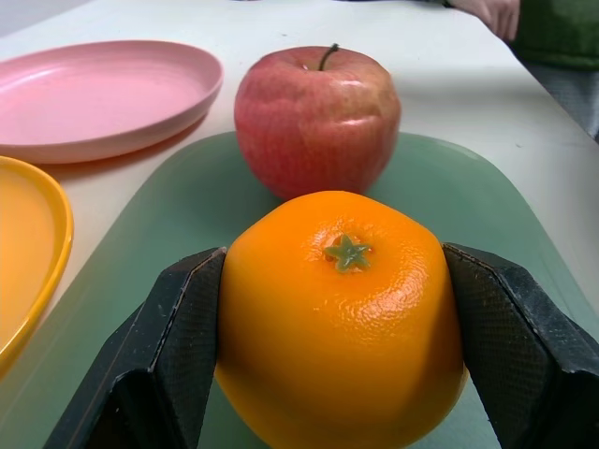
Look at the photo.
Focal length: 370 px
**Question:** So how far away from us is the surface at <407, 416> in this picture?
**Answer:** Approximately 7.6 cm.

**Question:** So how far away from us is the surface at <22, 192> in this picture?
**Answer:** Approximately 18.8 cm.

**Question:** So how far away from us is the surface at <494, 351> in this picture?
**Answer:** Approximately 7.2 cm.

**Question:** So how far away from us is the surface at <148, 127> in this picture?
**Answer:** Approximately 22.3 cm.

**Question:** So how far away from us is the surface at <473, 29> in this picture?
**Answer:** Approximately 47.2 cm.

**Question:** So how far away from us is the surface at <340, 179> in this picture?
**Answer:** Approximately 16.0 cm.

